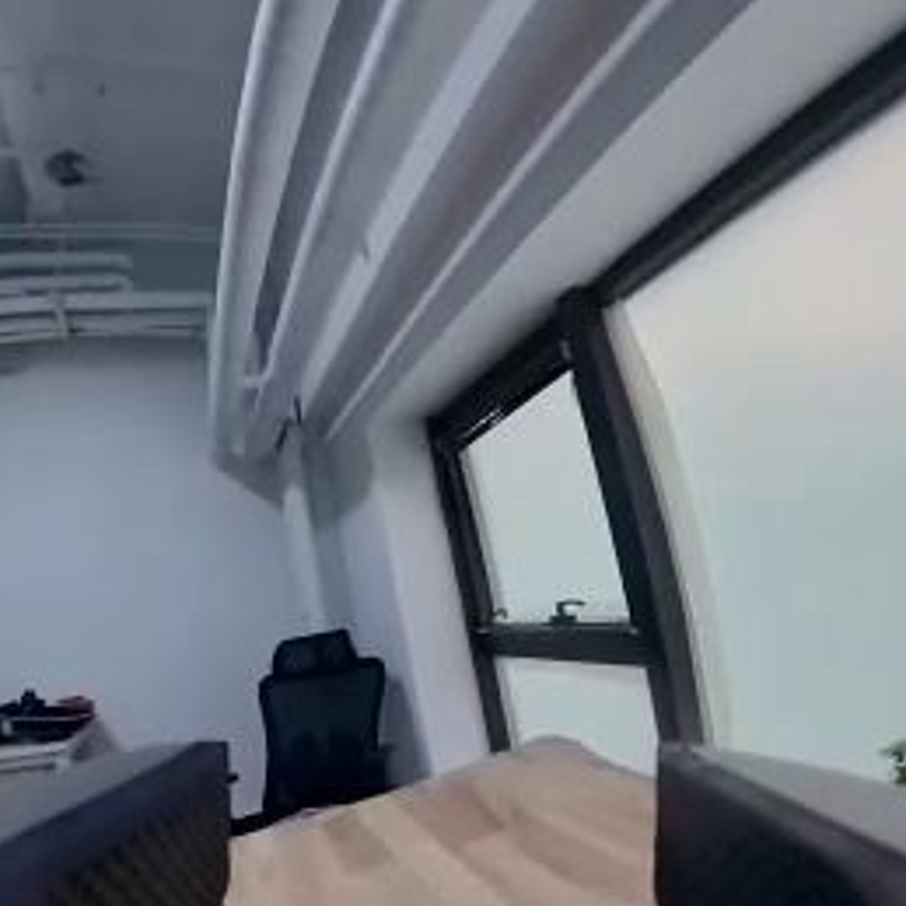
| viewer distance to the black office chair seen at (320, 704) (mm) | 1931 |
